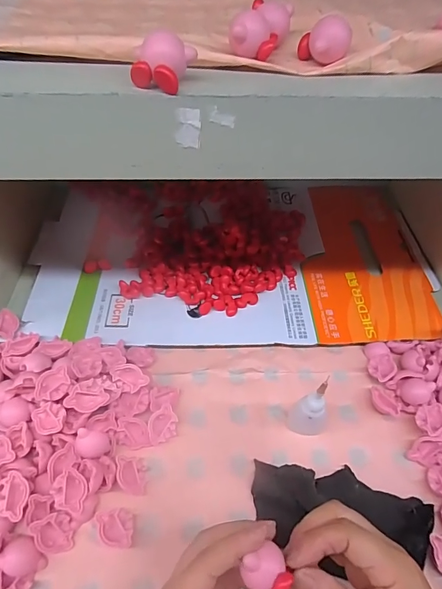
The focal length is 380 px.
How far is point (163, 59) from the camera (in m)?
0.22
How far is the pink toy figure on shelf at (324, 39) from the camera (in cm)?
26.8
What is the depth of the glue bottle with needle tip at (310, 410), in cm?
35.2
